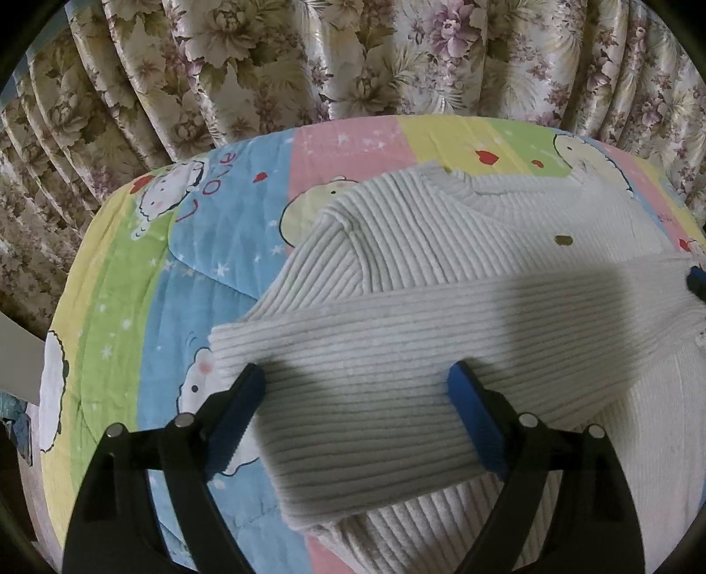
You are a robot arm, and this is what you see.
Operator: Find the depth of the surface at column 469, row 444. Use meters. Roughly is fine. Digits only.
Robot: 0.09
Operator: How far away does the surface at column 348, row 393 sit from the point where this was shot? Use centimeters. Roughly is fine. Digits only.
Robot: 11
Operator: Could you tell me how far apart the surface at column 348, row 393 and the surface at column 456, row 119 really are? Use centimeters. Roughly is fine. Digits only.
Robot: 31
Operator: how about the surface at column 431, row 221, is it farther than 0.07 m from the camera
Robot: yes
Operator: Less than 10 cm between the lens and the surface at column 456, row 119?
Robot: no
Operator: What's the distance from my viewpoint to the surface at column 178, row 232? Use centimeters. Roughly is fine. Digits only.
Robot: 20
